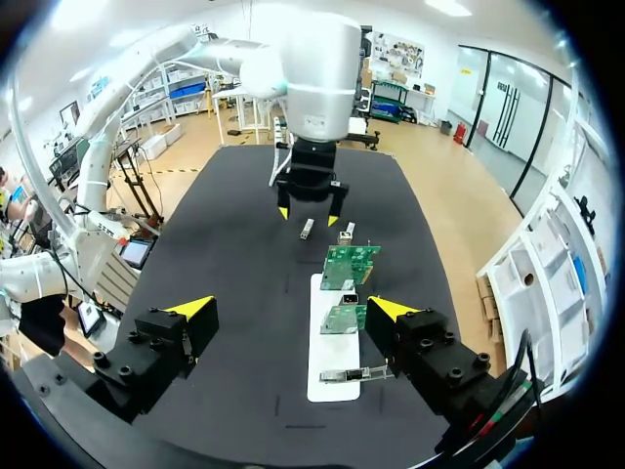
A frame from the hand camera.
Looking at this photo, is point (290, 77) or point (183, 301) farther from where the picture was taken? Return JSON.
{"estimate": "point (183, 301)"}

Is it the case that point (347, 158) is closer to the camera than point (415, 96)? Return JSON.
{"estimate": true}

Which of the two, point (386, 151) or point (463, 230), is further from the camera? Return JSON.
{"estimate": "point (386, 151)"}

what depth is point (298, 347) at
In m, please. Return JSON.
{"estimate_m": 0.288}

